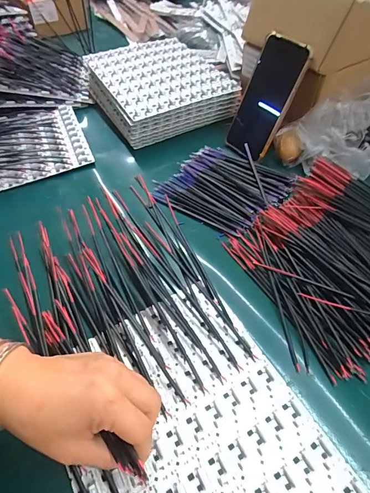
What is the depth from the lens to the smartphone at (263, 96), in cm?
48.5
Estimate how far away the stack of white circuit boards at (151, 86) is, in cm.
59.5
